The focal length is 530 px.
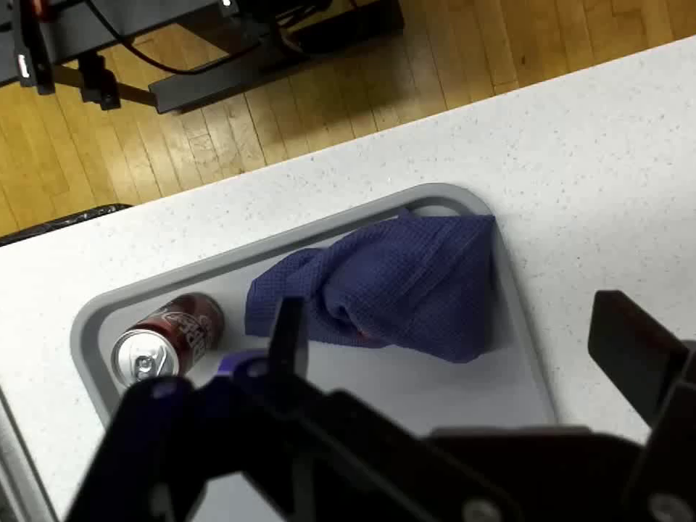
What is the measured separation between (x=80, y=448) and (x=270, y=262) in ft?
0.91

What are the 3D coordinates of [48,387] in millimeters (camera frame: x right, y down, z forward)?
(-295, 125, 525)

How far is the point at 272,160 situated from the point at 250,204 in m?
0.92

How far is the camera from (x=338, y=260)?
44.1 cm

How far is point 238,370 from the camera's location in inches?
4.59

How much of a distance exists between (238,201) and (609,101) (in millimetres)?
325

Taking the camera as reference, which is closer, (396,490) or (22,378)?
(396,490)

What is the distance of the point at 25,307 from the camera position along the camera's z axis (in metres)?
0.51

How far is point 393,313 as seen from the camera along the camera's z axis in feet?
1.39

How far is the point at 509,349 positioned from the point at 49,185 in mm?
1418

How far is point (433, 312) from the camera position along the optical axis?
0.43 meters

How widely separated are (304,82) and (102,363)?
969 mm

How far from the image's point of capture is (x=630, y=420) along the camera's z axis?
1.606ft

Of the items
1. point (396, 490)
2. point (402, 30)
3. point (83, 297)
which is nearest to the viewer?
point (396, 490)

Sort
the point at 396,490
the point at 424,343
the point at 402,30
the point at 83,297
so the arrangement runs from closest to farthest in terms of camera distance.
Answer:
the point at 396,490
the point at 424,343
the point at 83,297
the point at 402,30

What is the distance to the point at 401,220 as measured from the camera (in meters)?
0.44

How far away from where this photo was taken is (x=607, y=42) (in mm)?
1199

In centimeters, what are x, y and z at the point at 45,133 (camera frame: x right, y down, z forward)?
(-82.3, -34.6, 145.0)

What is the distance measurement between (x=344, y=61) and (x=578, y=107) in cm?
93.7

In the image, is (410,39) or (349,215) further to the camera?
(410,39)

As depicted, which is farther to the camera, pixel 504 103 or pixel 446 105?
pixel 446 105

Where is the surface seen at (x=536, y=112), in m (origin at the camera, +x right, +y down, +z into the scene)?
(0.157, -0.124, 0.444)

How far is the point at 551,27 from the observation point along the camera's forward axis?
1205 millimetres
